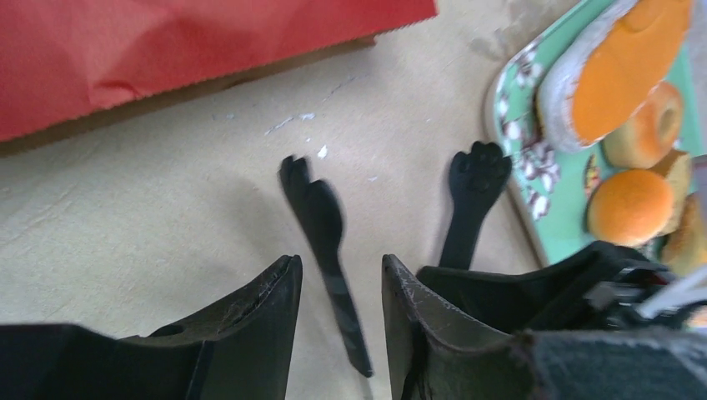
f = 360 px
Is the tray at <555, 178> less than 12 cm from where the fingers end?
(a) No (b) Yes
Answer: (a) No
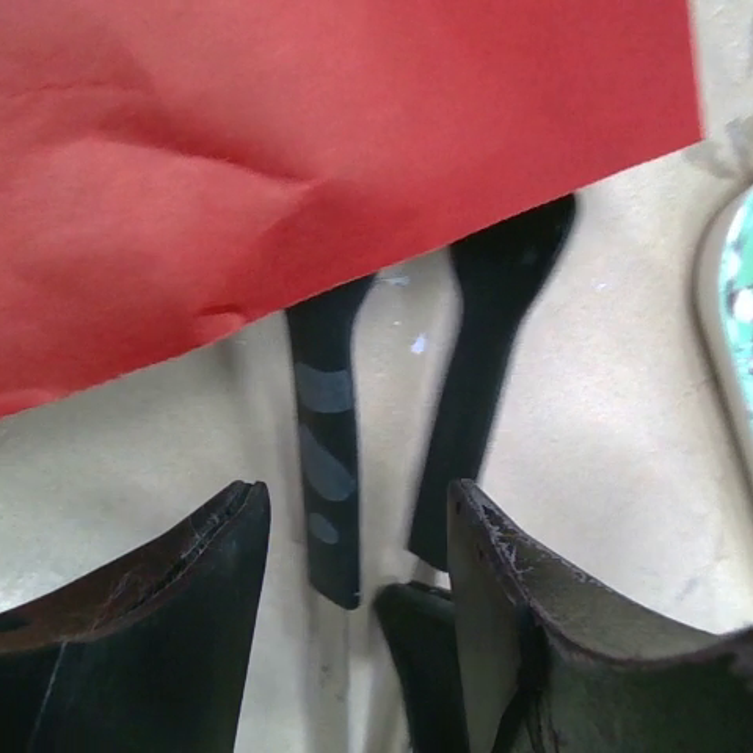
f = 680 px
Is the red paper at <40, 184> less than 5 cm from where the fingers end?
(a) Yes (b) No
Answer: (b) No
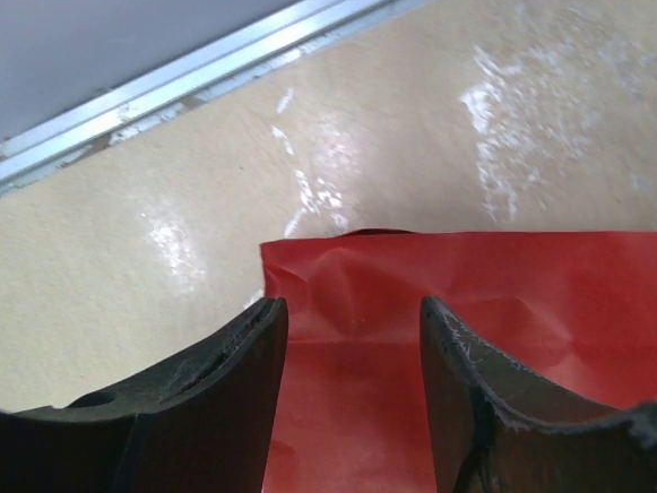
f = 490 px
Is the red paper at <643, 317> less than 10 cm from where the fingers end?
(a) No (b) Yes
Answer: (a) No
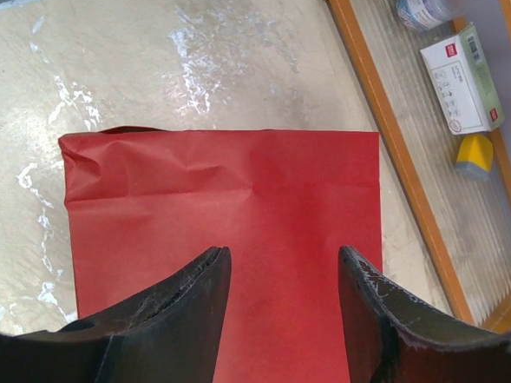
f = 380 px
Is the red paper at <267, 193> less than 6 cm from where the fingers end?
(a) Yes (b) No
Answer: (b) No
